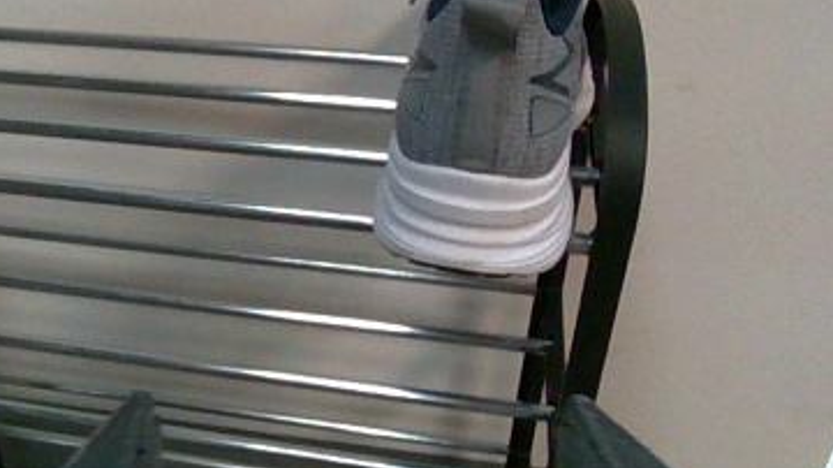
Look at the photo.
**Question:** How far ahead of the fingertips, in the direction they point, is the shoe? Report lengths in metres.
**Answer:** Close to 0.230 m.

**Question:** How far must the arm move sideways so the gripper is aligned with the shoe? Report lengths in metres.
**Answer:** Best guess: 0.067 m right.

